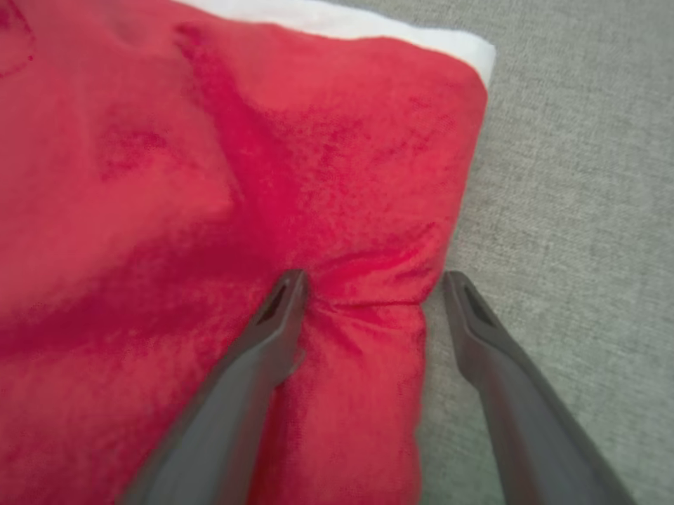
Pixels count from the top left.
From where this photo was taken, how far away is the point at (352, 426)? approximately 82mm
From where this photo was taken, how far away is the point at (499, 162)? approximately 109mm
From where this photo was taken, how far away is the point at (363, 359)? approximately 89mm
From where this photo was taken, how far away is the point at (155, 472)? approximately 55mm
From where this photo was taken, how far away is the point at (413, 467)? approximately 79mm
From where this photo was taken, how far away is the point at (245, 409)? approximately 68mm
